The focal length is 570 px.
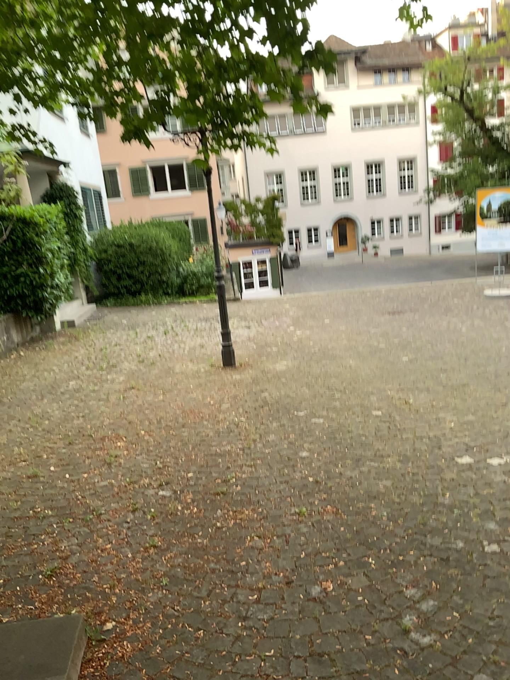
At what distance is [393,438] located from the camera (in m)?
4.26

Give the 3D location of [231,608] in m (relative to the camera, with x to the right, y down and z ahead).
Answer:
(-0.11, 1.16, 2.42)

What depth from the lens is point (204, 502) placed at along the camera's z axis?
11.4 ft

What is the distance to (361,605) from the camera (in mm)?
2355

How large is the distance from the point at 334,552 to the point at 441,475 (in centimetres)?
109

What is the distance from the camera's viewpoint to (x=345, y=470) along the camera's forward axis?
3.75 meters

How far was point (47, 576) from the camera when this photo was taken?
2805 mm

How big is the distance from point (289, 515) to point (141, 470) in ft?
4.36

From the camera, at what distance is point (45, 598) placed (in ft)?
8.66

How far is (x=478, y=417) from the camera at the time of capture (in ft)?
14.9

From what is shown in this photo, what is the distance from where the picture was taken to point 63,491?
12.5 ft

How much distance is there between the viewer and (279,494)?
3490mm

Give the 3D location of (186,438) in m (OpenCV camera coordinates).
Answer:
(-0.58, 0.83, 4.66)

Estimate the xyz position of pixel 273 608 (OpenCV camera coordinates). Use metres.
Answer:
(0.07, 1.14, 2.39)

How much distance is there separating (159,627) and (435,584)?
1.19 metres

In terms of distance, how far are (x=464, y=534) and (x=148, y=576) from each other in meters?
1.57
